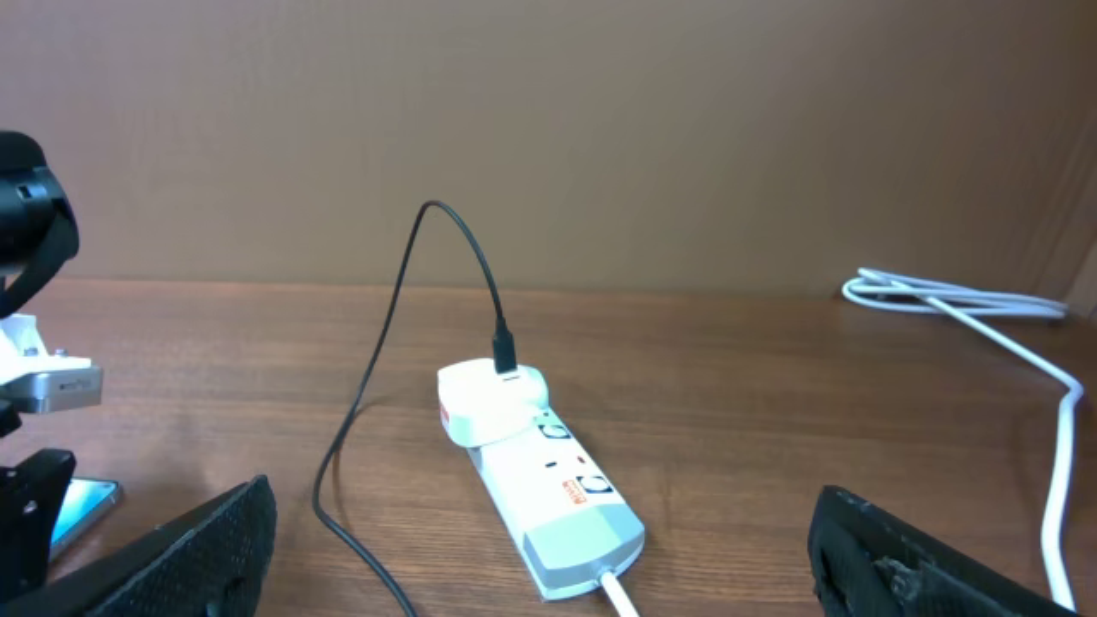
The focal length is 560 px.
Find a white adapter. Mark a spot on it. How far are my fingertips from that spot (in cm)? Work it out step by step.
Where the fingertips would meet: pixel (541, 511), depth ≈ 9.5 cm
White adapter: pixel (573, 523), depth ≈ 29.8 cm
Ahead = object depth - fingertip depth = 29.8 - 9.5 = 20.3 cm
Right of the fingertips ≈ 1.6 cm
Down from the fingertips ≈ 8.1 cm
Distance = √(ahead² + right² + down²) = √(20.3² + 1.6² + 8.1²) = 21.9 cm
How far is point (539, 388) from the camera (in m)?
0.368
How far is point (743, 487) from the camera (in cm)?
35.8
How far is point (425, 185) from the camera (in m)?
0.611
